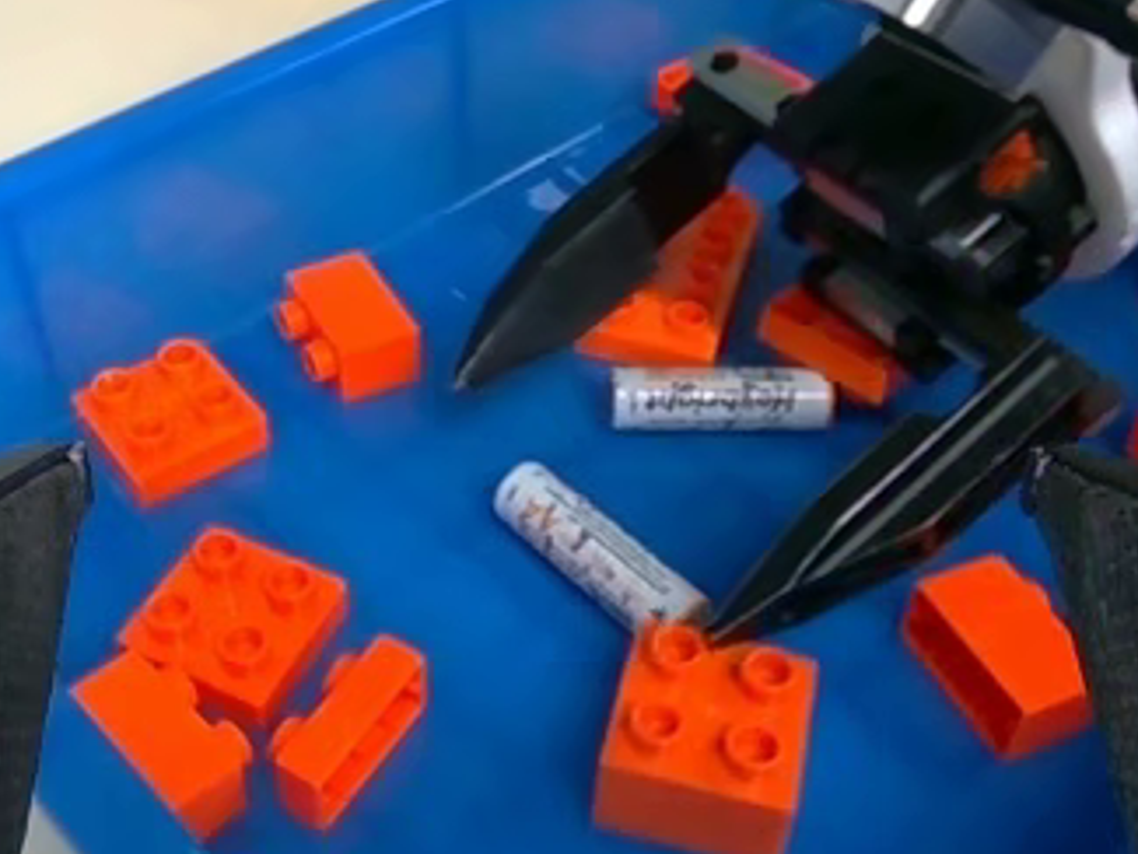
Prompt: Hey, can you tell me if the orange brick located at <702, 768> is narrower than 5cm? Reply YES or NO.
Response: YES

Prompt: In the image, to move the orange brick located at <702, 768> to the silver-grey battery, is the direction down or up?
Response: up

